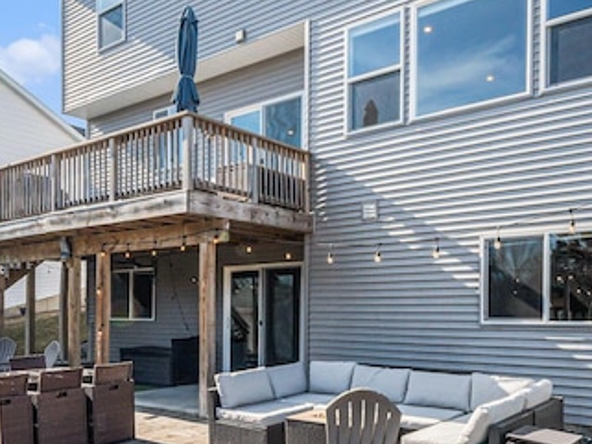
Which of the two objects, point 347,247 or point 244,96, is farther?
point 244,96

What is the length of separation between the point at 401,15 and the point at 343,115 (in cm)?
153

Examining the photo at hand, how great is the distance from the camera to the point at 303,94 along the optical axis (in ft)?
31.9

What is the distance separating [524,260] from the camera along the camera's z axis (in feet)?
22.9

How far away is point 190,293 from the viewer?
11738 mm

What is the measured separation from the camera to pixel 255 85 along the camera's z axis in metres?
10.7

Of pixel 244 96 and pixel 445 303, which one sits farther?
pixel 244 96

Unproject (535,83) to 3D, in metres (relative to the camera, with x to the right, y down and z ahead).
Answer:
(2.79, -1.59, 7.03)

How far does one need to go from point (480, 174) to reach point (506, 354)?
223 centimetres

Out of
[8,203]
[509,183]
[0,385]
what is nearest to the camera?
[0,385]

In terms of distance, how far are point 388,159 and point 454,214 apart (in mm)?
1285

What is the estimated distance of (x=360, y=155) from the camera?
28.2 ft

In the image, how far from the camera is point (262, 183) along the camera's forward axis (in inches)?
329

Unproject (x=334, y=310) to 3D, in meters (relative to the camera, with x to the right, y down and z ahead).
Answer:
(0.57, 1.32, 8.70)

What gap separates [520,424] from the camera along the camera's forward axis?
4.79 m

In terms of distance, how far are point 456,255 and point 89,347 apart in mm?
8361

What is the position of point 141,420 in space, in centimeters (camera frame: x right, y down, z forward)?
(-209, 270, 782)

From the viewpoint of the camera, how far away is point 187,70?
9116mm

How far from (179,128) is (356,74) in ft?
8.93

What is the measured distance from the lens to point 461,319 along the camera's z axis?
7.37 meters

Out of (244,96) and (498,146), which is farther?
(244,96)

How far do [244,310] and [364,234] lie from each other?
11.0ft

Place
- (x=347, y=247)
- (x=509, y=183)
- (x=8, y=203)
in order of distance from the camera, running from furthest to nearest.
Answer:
(x=8, y=203)
(x=347, y=247)
(x=509, y=183)
